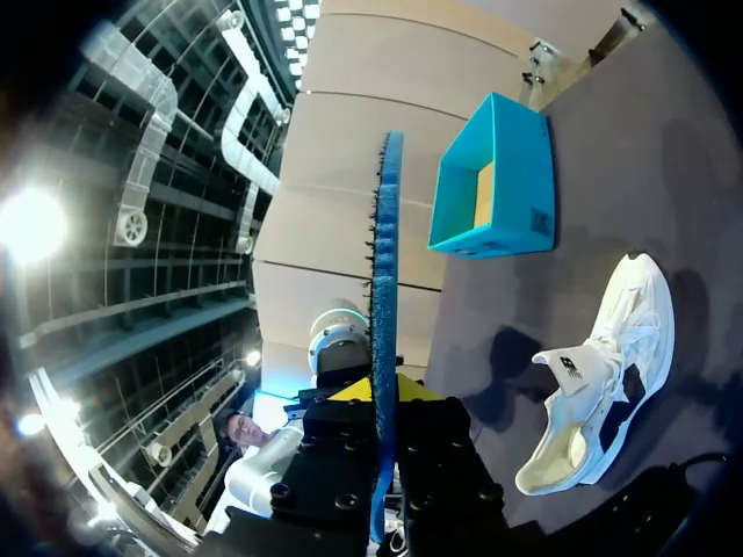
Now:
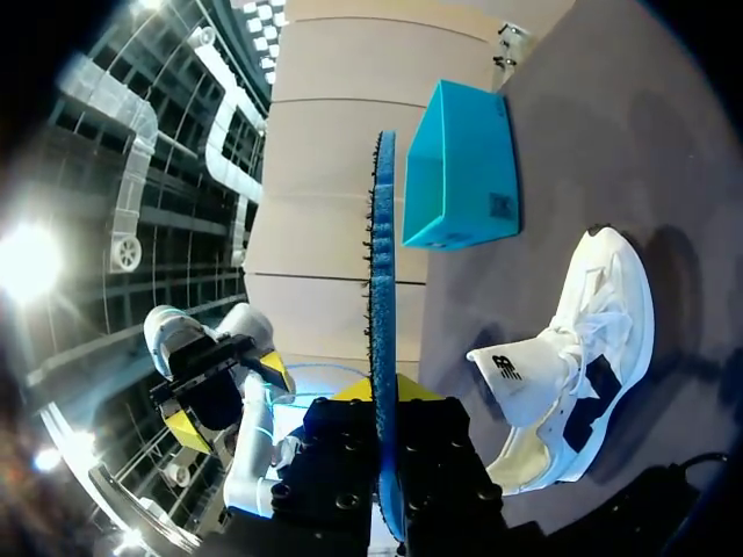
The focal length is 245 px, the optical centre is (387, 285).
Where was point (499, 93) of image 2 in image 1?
[542, 113]
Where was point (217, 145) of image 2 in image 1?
[234, 130]
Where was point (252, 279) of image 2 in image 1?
[260, 266]
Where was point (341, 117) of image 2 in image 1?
[366, 115]
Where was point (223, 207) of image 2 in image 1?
[233, 192]
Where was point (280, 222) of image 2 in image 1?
[294, 212]
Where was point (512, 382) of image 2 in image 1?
[576, 381]
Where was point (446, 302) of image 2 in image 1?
[465, 309]
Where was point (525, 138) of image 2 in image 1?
[566, 160]
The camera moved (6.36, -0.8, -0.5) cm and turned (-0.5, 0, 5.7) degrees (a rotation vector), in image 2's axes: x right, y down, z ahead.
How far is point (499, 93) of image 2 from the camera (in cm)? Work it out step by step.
Same point in image 1: (542, 113)
Lens distortion: too large to triangulate
Estimated depth ≈ 36.0 cm
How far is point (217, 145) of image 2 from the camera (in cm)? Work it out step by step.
Same point in image 1: (234, 130)
Lens distortion: too large to triangulate
Estimated depth ≈ 389.1 cm
